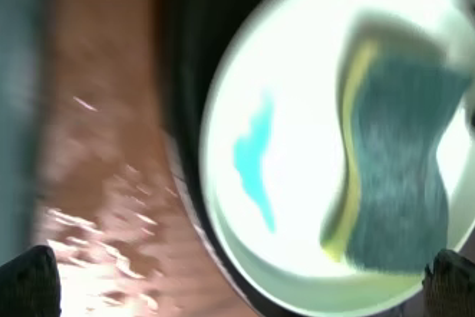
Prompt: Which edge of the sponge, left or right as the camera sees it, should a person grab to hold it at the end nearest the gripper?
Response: left

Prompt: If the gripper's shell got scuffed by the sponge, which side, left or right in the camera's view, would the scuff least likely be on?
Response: left

